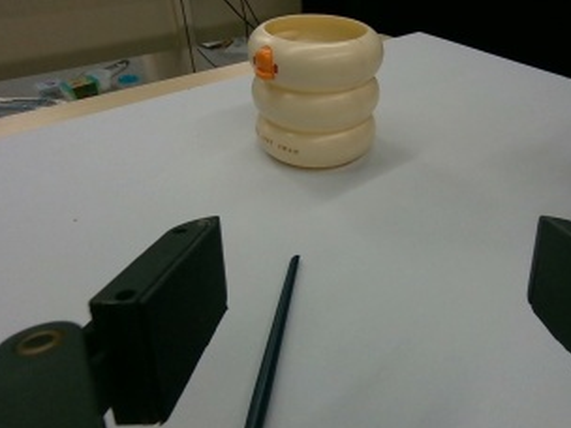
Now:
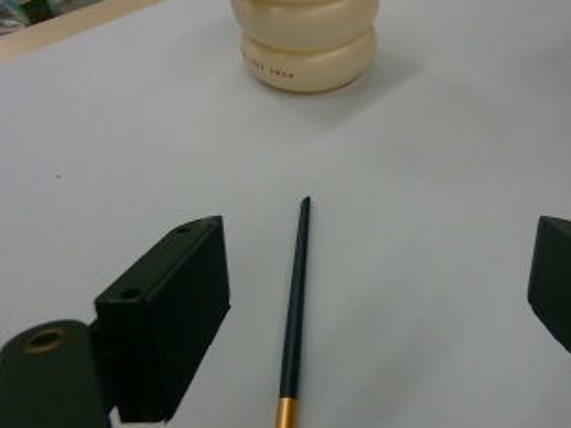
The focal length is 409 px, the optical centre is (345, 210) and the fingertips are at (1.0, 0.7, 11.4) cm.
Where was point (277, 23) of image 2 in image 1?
[288, 107]
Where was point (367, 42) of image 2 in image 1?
[366, 129]
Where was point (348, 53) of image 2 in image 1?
[349, 137]
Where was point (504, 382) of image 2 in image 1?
out of view
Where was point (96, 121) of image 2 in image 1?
[116, 176]
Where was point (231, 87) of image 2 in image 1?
[243, 159]
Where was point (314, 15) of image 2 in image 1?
[321, 103]
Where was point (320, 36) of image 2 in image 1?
[324, 120]
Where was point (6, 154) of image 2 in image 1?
[30, 197]
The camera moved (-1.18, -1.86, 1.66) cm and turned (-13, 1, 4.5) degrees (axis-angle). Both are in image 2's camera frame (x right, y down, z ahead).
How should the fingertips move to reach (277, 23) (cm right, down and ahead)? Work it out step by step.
In image 1: (288, 107)
Lens distortion: small
With the camera's turn undone = (288, 107) rotated by (13, -1, -4.5) degrees = (263, 6)
Disparity in y = 6 - 23 = -17 px
Pixels from centre = 6 - 210 = -204 px
Depth = (focal length * move down - pixels from centre * move ahead) / disparity = (409 * (-1.86) - (-204) * 1.66) / (-17) = (-760.74 - (-338.64)) / (-17) = -422.1 / (-17) = 24.8 cm
Right of the camera = (x - centre x) * depth / focal length = (277 - 345) * 24.8 / 409 = -4.1 cm
Down from the camera = (y - centre y) * depth / focal length = (23 - 210) * 24.8 / 409 = -11.3 cm
Offset = (right, down, depth) - fingertips = (-4.1, -11.3, 24.8) - (1.0, 0.7, 11.4) = (-5.1, -12.0, 13.4) cm
Between the fingers? no
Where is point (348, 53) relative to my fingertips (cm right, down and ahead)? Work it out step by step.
In image 1: (349, 137)
Lens distortion: small
With the camera's turn undone = (349, 137) rotated by (13, -1, -4.5) degrees = (332, 36)
Disparity in y = 36 - 53 = -17 px
Pixels from centre = 36 - 210 = -174 px
Depth = (focal length * move down - pixels from centre * move ahead) / disparity = (409 * (-1.86) - (-174) * 1.66) / (-17) = (-760.74 - (-288.84)) / (-17) = -471.9 / (-17) = 27.8 cm
Right of the camera = (x - centre x) * depth / focal length = (348 - 345) * 27.8 / 409 = 0.2 cm
Down from the camera = (y - centre y) * depth / focal length = (53 - 210) * 27.8 / 409 = -10.7 cm
Offset = (right, down, depth) - fingertips = (0.2, -10.7, 27.8) - (1.0, 0.7, 11.4) = (-0.8, -11.4, 16.4) cm
Between the fingers? no
